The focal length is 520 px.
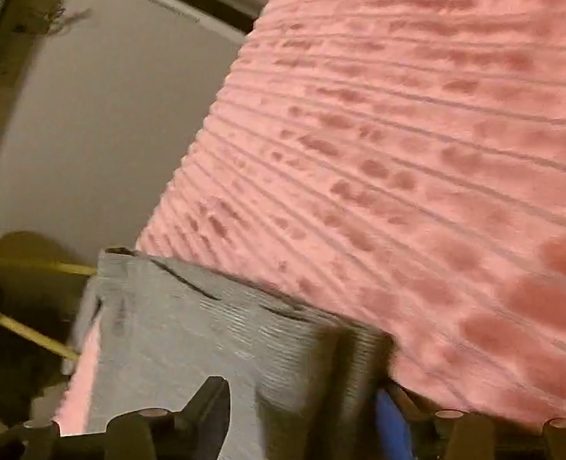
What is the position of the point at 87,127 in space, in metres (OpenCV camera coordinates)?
(-0.663, -0.355, 1.676)

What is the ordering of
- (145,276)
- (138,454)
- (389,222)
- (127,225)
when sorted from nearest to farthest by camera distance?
(138,454) < (389,222) < (145,276) < (127,225)

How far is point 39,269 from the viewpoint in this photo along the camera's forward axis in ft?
5.926

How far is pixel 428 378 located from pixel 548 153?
0.066 m

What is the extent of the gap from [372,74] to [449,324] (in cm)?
12.1

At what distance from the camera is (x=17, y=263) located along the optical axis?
1.763 m

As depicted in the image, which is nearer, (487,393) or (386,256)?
(487,393)

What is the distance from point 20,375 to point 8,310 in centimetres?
24.8

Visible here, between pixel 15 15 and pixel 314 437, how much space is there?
1718mm

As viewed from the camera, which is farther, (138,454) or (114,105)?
(114,105)

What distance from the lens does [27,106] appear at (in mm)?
1586

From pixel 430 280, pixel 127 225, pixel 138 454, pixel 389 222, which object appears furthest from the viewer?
pixel 127 225

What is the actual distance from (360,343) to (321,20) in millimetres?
199

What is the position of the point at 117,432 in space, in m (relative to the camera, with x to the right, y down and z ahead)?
(-0.030, 0.035, 0.085)

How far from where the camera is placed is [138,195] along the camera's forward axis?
5.994ft

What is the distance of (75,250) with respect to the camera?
1.873 meters

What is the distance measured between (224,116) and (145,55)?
4.521ft

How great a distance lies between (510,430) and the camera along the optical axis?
10.1cm

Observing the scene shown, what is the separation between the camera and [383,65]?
8.12 inches

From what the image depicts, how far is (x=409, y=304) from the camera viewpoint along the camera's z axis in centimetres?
14.5

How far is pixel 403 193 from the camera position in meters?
0.167

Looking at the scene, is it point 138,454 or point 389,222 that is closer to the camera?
point 138,454

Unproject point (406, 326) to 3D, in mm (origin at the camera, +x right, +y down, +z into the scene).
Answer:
(35, 27, 142)
